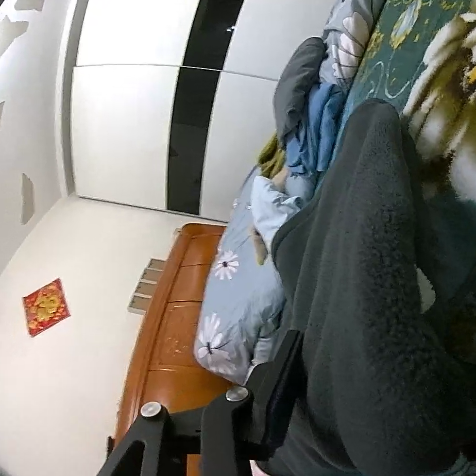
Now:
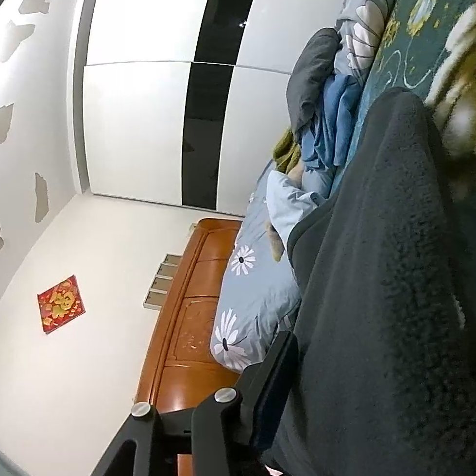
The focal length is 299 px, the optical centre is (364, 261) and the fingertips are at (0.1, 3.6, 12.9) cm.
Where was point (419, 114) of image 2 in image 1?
[394, 124]
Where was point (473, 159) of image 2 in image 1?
[442, 161]
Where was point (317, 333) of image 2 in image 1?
[309, 325]
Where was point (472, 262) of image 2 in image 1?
[440, 252]
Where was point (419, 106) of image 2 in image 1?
[394, 117]
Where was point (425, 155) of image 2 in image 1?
[397, 158]
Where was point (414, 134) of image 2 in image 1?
[388, 141]
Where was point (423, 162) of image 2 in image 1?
[395, 168]
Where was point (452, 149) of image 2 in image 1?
[424, 154]
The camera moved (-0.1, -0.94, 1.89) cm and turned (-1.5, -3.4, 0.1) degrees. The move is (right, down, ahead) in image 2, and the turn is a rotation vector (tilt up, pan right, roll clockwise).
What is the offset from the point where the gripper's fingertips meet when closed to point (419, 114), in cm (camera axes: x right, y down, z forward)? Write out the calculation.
In image 1: (394, 124)
Lens distortion: too large to triangulate
Depth ~ 15.2 cm
Right of the camera ~ 3.1 cm
Down from the camera ~ -8.3 cm
From the fingertips = (right, down, depth) - fingertips = (3.1, -8.3, 15.2) - (0.1, 3.6, 12.9) = (3.0, -11.9, 2.3) cm
Between the fingers? no
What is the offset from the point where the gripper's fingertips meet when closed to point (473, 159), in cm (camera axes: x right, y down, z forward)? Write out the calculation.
In image 1: (442, 161)
Lens distortion: too large to triangulate
Depth ~ 13.4 cm
Right of the camera ~ 5.3 cm
Down from the camera ~ -5.0 cm
From the fingertips = (right, down, depth) - fingertips = (5.3, -5.0, 13.4) - (0.1, 3.6, 12.9) = (5.2, -8.6, 0.5) cm
Between the fingers? no
